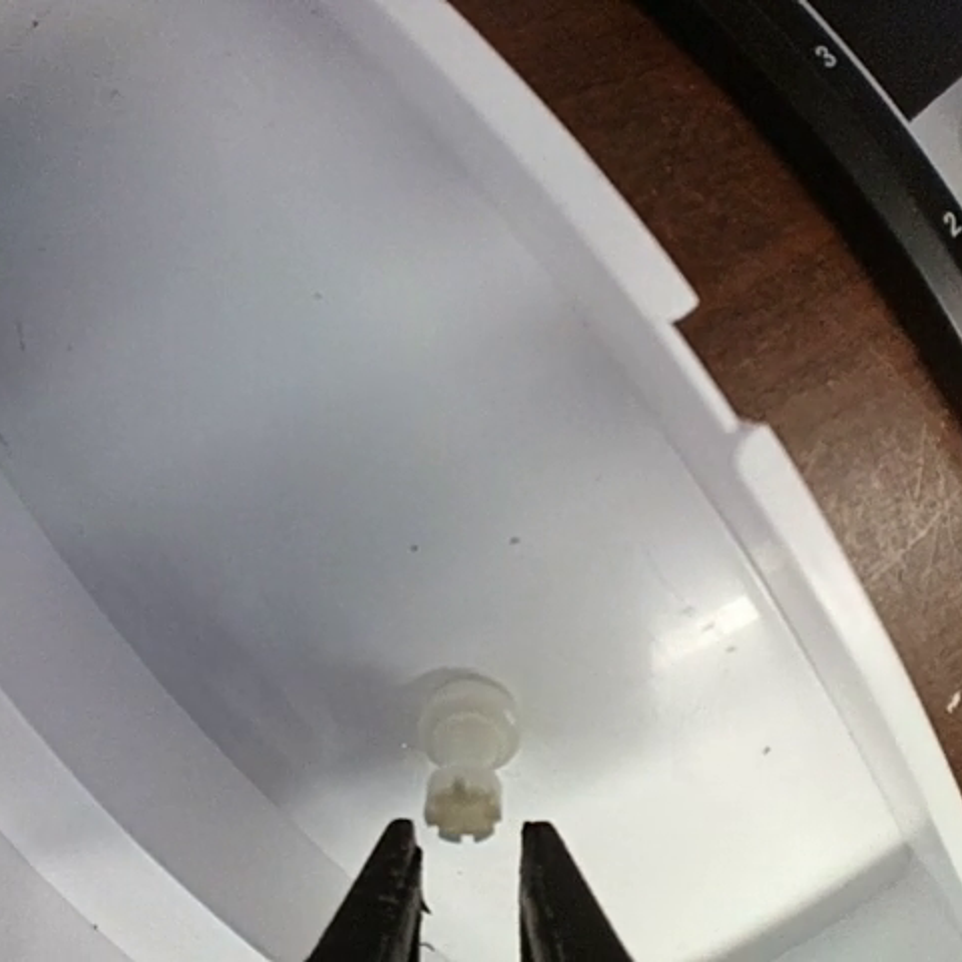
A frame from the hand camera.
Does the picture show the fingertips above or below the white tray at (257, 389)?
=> Below
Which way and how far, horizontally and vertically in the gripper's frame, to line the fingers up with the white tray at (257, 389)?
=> 3.4 centimetres left / 6.0 centimetres up
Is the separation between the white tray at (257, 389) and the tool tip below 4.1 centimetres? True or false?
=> False
